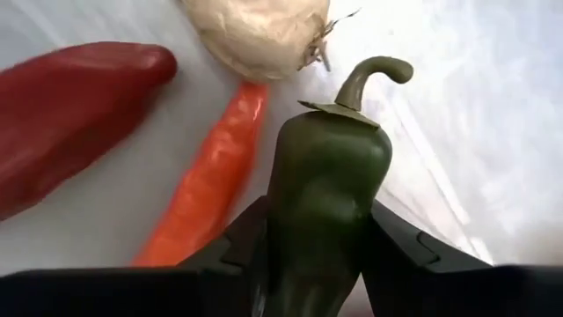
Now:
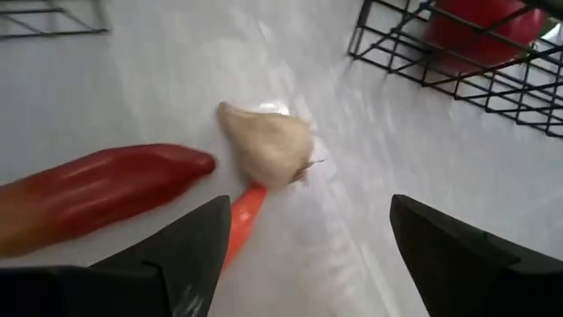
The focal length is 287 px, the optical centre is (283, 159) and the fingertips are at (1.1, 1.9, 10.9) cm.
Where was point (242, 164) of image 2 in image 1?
[213, 51]
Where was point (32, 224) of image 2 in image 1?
out of view
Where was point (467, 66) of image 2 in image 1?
out of view
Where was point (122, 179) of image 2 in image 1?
[37, 119]
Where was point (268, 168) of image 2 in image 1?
[251, 51]
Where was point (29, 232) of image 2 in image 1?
out of view
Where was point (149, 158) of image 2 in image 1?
[65, 75]
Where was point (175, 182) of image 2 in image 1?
[125, 104]
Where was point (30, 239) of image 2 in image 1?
out of view
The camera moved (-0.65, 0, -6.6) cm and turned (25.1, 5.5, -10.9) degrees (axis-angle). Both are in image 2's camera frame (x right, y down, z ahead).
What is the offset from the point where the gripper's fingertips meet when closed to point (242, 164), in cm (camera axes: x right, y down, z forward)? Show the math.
Match in image 1: (213, 51)
Lens distortion: small
Corrected for the turn = (213, 51) rotated by (-25.1, -5.5, 10.9) degrees = (198, 167)
Shift in x = 198 − 242 = -44 px
Pixels from centre = 198 − 283 = -85 px
Depth = (focal length × move right − pixels from centre × move ahead) / shift = (287 × (-0.65) − (-85) × (-6.6)) / (-44) = (-186.55 − 561) / (-44) = -747.55 / (-44) = 17.0 cm
Right of the camera = (x − centre x) × depth / focal length = (242 − 283) × 17.0 / 287 = -2.4 cm
Down from the camera = (y − centre y) × depth / focal length = (164 − 159) × 17.0 / 287 = 0.3 cm
Offset = (right, down, depth) − fingertips = (-2.4, 0.3, 17.0) − (1.1, 1.9, 10.9) = (-3.5, -1.6, 6.1) cm
If I closed now, would that point be between the fingertips? no
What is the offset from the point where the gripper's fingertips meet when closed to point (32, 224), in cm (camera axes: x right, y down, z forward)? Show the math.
Match in image 1: out of view, so can't triangulate
Depth by eye ≈ 14.2 cm
Right of the camera ≈ -12.7 cm
Down from the camera ≈ 3.3 cm
Offset = (right, down, depth) − fingertips = (-12.7, 3.3, 14.2) − (1.1, 1.9, 10.9) = (-13.8, 1.4, 3.3) cm
If I closed now, would that point be between the fingertips? no
